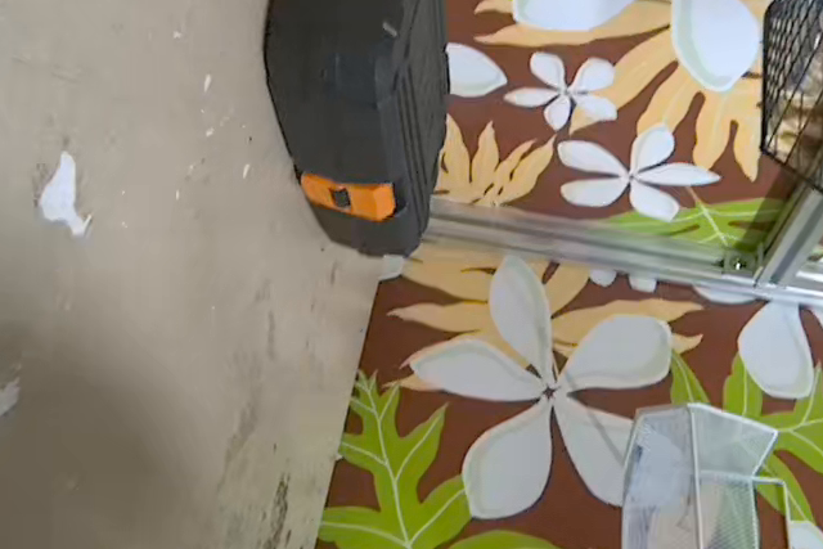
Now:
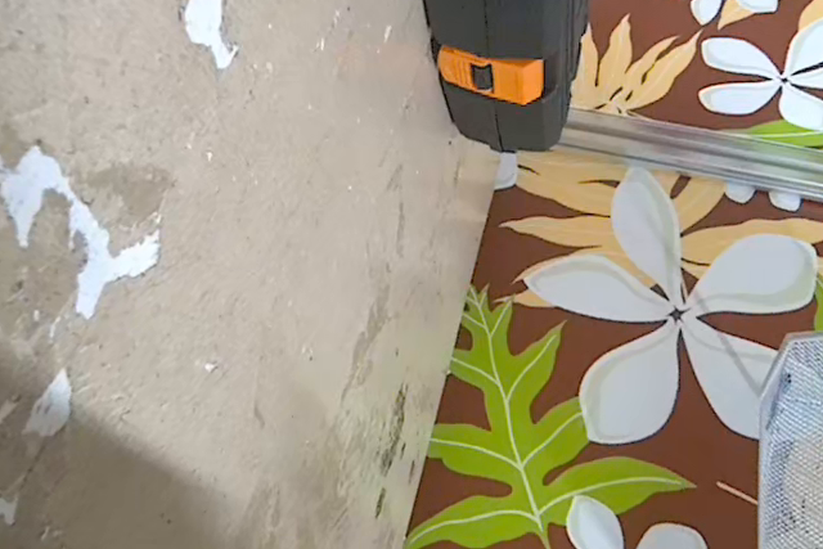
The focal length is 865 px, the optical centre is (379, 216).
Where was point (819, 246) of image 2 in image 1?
[673, 323]
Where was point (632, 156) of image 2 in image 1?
[506, 245]
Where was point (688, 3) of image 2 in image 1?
[541, 112]
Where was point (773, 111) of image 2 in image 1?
[625, 203]
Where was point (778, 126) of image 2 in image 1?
[631, 216]
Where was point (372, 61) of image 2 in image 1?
[230, 197]
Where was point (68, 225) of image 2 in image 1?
out of view
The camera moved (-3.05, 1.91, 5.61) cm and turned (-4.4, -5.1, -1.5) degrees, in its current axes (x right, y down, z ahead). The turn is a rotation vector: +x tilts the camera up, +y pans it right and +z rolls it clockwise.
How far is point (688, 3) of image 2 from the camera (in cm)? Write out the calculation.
Same point in image 1: (541, 112)
Lens distortion: small, but non-square pixels can throw off triangulation
Depth by eye ≈ 69.2 cm
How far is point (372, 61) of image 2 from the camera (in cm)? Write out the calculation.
Same point in image 1: (230, 197)
Lens distortion: small, but non-square pixels can throw off triangulation
Depth by eye ≈ 36.0 cm
